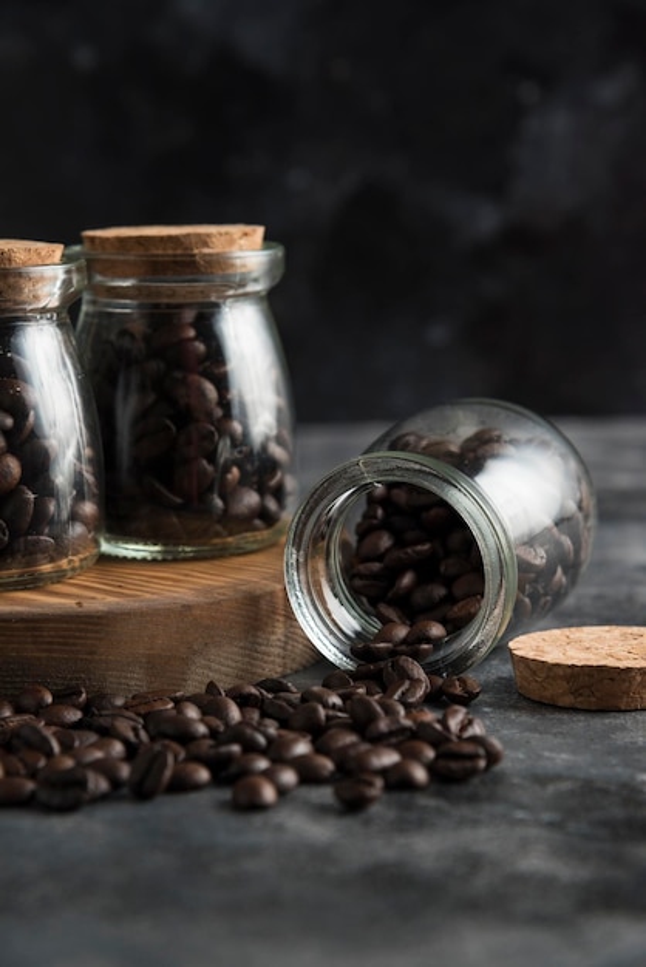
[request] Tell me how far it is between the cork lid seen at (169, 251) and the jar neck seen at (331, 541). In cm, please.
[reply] 8.4
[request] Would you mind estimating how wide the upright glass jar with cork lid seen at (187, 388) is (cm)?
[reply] 4.8
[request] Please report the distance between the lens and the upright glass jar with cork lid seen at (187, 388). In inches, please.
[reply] 23.1
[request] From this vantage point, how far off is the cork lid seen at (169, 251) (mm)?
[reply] 591
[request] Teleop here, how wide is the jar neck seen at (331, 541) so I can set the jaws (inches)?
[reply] 2.1
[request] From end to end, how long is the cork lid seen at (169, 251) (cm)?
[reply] 4.5
